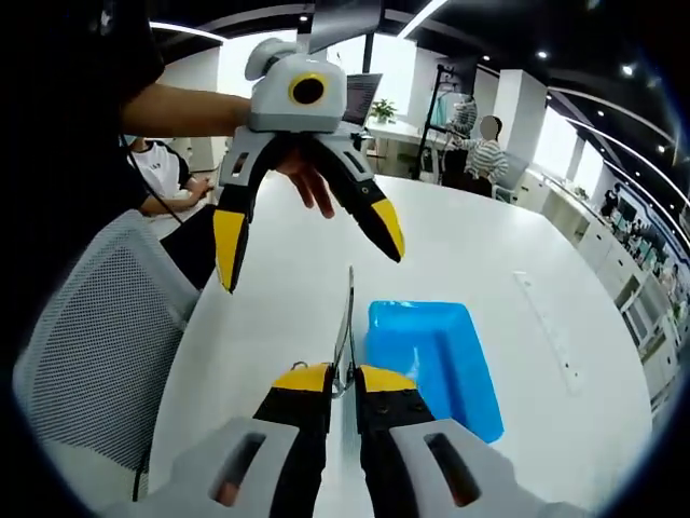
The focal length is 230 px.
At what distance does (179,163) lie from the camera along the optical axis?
77.2 centimetres

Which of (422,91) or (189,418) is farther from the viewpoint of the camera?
(422,91)

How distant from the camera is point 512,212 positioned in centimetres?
69.3

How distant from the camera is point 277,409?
0.065 meters

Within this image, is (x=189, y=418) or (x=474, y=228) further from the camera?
(x=474, y=228)

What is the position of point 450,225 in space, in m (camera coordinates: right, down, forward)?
(0.253, -0.095, 0.511)

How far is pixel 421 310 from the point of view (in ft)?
0.816

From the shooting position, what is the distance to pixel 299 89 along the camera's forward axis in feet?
0.415

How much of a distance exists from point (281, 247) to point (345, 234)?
121 mm

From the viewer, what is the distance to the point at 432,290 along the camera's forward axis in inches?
13.25

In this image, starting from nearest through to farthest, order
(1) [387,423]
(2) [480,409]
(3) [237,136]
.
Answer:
(1) [387,423], (3) [237,136], (2) [480,409]

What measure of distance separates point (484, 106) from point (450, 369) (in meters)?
4.613

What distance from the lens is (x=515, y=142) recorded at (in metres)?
2.695

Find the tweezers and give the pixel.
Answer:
(348,325)

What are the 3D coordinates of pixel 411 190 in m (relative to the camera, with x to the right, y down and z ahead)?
(0.196, -0.223, 0.647)

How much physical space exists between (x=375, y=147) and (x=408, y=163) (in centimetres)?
77.1

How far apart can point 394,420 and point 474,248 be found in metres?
0.476

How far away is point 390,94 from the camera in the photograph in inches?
122.46
